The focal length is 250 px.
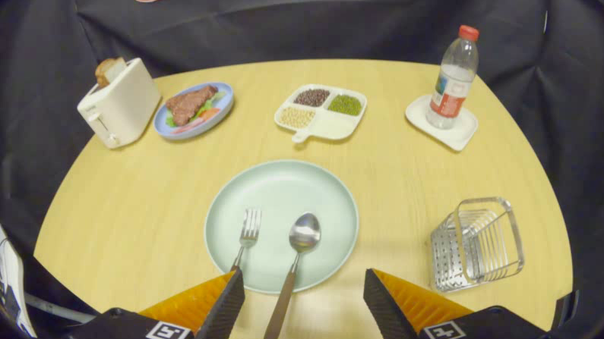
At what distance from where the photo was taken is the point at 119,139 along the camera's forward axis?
440 mm

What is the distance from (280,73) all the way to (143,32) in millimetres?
554

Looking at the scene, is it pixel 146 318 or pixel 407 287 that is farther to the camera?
pixel 407 287

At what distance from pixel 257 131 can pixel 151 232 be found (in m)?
0.286

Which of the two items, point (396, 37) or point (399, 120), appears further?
point (396, 37)

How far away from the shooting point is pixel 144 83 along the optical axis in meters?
0.470

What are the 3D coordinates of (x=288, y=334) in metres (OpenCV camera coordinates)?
(-0.018, 0.216, 0.217)

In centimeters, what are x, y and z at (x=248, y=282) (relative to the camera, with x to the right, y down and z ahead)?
(-6.5, 15.5, 25.9)

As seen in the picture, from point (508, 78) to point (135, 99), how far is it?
3.974ft

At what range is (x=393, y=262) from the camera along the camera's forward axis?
0.872 feet

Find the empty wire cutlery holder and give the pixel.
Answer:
(477, 243)

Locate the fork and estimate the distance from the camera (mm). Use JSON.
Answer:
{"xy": [248, 234], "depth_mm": 308}

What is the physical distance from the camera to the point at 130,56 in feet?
2.084

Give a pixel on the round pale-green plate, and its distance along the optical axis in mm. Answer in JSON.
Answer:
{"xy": [320, 193], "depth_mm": 340}

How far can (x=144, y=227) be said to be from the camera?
1.094ft

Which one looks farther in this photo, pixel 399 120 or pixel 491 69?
pixel 491 69

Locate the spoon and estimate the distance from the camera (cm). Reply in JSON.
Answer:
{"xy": [294, 272], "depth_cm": 26.0}

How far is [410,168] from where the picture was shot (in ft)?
1.183

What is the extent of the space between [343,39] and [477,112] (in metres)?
0.483

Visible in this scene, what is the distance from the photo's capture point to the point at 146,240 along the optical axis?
12.54 inches

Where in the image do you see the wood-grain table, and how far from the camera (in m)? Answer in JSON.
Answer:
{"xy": [137, 215], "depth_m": 0.350}

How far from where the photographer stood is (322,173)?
343 mm
